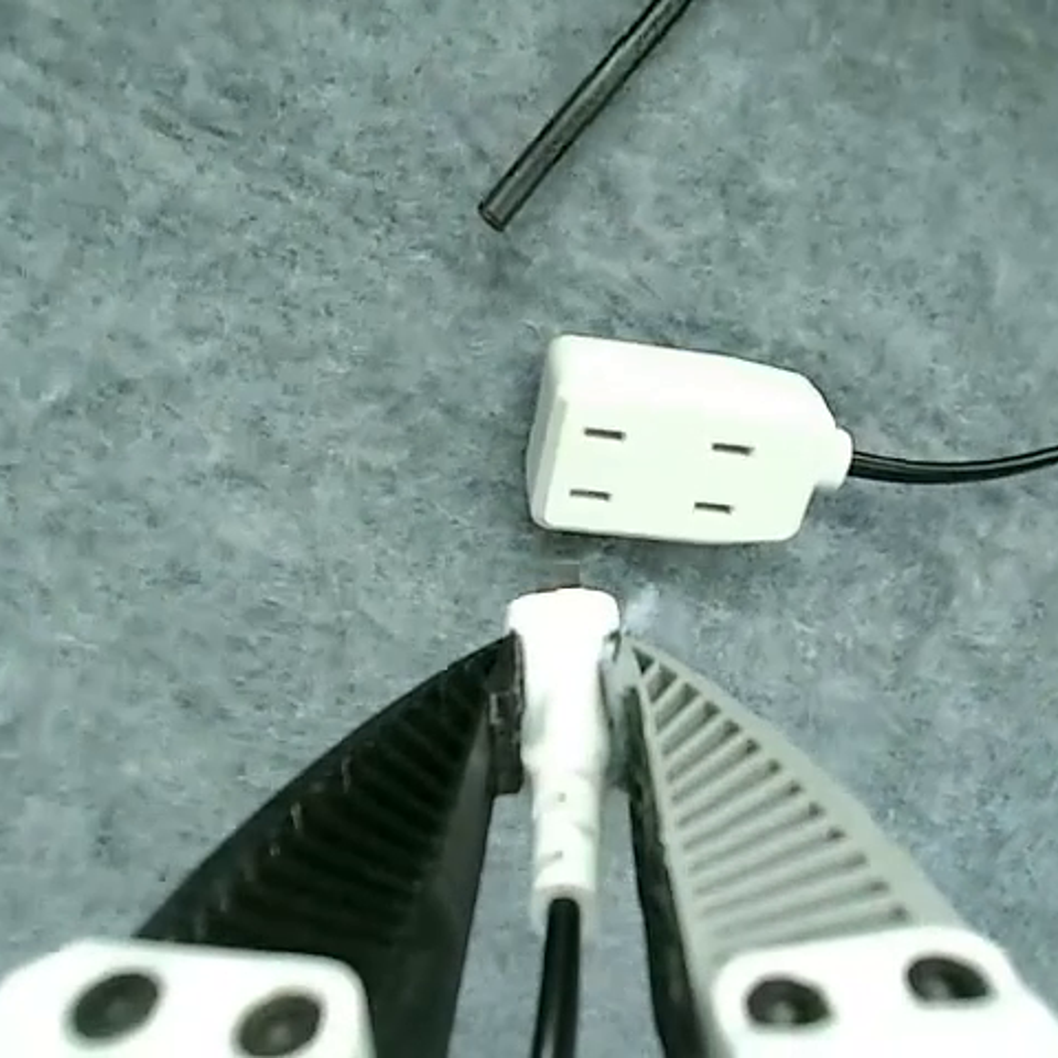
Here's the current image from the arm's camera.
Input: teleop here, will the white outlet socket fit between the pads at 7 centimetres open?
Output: Yes.
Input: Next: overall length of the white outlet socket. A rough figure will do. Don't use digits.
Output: Six centimetres.
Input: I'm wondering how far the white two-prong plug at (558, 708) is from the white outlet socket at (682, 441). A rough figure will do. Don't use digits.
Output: Six centimetres.
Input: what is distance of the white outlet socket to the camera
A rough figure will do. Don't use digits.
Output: Seventeen centimetres.
